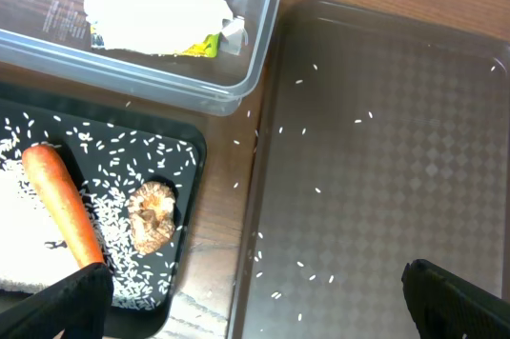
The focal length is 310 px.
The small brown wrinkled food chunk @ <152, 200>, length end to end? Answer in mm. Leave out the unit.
62

